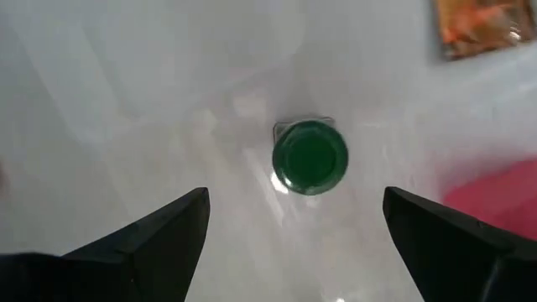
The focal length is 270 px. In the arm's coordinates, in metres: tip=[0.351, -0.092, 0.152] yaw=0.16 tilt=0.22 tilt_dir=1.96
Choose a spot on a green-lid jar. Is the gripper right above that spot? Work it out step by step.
Green-lid jar: at (310, 157)
Where the gripper would land: (296, 174)
Offset right in the image: about 0.007 m
Offset up in the image: about 0.010 m
Image right, in the arm's axes = (cos(yaw), sin(yaw)) = (cos(0.16), sin(0.16)) = (0.987, 0.159)
Image up, in the arm's axes = (-sin(yaw), cos(yaw)) = (-0.159, 0.987)
Move = offset right * image right + offset up * image up = 0.007 * (0.987, 0.159) + 0.010 * (-0.159, 0.987) = (0.005, 0.011) m
New position = tip + move = (0.351, -0.092) + (0.005, 0.011) = (0.356, -0.081) m
Length of the move = sqrt(0.005^2 + 0.011^2) = 0.012 m
Lined up (within 0.02 m)? 0.012 < 0.02, so yes
